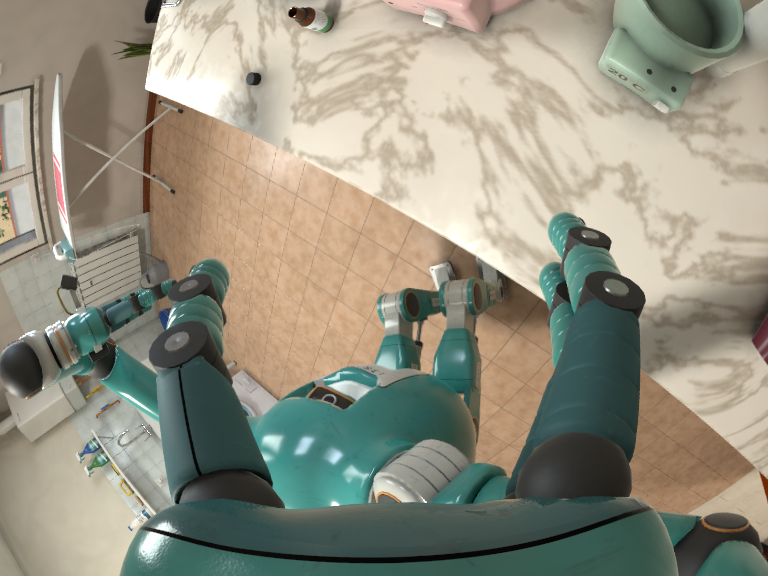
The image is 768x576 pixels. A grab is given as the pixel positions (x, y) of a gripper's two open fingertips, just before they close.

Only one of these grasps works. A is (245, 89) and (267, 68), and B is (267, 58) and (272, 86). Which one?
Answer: A

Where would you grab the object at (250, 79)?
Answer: [[254, 91], [258, 66]]

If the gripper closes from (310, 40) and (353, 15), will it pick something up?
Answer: No

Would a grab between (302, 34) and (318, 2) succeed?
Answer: Yes

